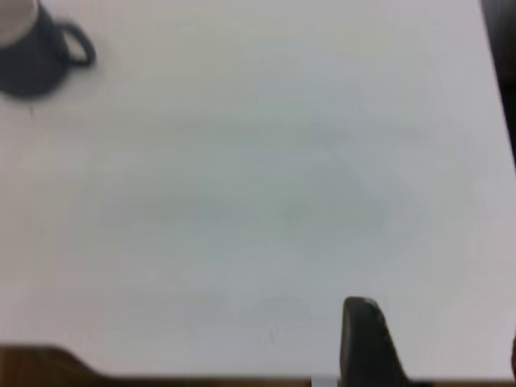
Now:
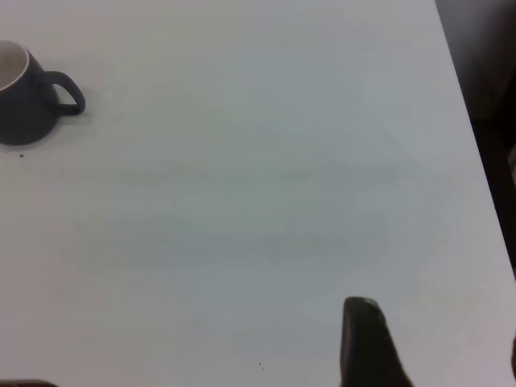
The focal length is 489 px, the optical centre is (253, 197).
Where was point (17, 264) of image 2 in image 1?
[28, 219]
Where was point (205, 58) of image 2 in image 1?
[221, 9]
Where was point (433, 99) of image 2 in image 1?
[459, 60]
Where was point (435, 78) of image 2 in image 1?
[462, 37]
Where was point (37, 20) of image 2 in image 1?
out of view
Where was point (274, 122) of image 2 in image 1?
[291, 81]
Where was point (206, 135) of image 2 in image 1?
[221, 92]
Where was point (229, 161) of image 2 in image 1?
[243, 120]
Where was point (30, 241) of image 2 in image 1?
[41, 196]
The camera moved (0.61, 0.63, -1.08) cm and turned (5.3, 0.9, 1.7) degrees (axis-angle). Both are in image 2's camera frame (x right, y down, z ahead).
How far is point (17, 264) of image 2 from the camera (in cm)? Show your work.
Match in image 1: (28, 219)
Lens distortion: small
Without the rotation = (28, 219) rotated by (-5.3, -0.9, -1.7) degrees = (18, 272)
Shift in y = 272 − 264 = 8 px, too small to triangulate
Depth by eye ≈ 48.9 cm
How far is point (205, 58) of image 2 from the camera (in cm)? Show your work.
Match in image 1: (221, 9)
Lens distortion: small
Without the rotation = (221, 9) rotated by (-5.3, -0.9, -1.7) degrees = (210, 60)
Shift in x = 210 − 205 = 5 px, too small to triangulate
Depth by eye ≈ 61.8 cm
